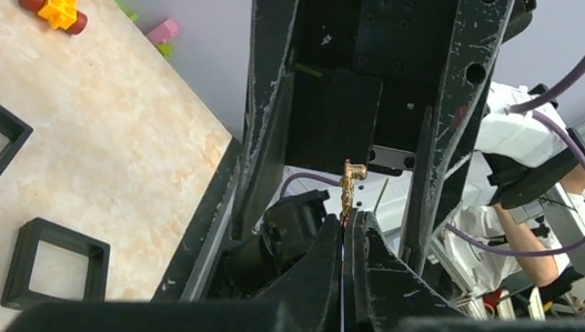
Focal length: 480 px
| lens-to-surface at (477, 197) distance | 53.1 cm |
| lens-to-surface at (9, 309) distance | 37.7 cm |
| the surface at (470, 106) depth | 17.4 cm |
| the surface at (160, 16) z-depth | 77.6 cm |
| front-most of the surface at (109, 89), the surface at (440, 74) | the surface at (440, 74) |
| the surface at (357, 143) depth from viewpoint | 21.9 cm |
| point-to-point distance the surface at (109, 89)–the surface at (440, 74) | 48.4 cm |
